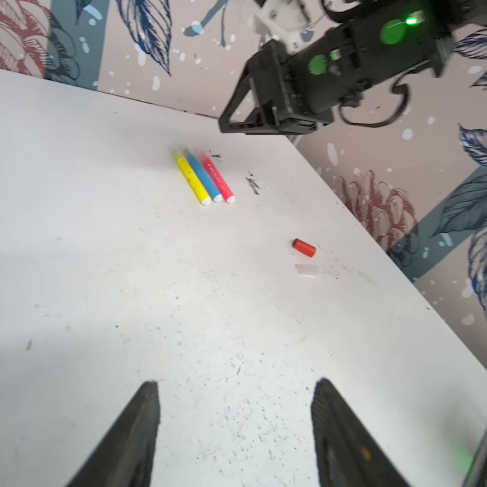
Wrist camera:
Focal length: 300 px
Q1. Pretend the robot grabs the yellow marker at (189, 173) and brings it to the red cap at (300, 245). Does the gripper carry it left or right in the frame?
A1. Right.

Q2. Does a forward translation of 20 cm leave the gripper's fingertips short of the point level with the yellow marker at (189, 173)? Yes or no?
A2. Yes.

